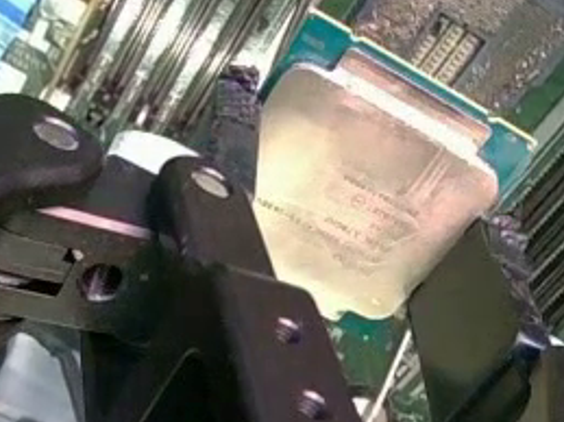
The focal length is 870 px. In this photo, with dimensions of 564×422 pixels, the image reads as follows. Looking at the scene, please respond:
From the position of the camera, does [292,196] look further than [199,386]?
Yes

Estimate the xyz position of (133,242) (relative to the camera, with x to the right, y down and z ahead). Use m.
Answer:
(-0.018, 0.004, 0.104)

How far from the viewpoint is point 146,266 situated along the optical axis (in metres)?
0.106

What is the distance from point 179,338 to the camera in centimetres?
9.1

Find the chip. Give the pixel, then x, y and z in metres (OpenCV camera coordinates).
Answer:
(388, 168), at (0.018, -0.007, 0.145)

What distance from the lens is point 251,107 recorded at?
13.7 cm

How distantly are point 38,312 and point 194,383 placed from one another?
26mm

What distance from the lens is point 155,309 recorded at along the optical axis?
0.352 feet

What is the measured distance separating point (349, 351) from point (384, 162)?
0.137 metres

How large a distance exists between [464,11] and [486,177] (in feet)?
0.264

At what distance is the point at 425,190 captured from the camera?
0.482ft

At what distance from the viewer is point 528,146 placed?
149 millimetres

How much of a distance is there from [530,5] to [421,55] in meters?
0.028

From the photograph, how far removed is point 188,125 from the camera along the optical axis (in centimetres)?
23.2

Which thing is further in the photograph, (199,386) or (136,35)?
(136,35)

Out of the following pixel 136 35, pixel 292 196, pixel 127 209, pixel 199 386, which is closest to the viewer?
pixel 199 386

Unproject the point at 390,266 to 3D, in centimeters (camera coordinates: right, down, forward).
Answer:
(2.0, 1.0, 15.6)

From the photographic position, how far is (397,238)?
6.00 inches
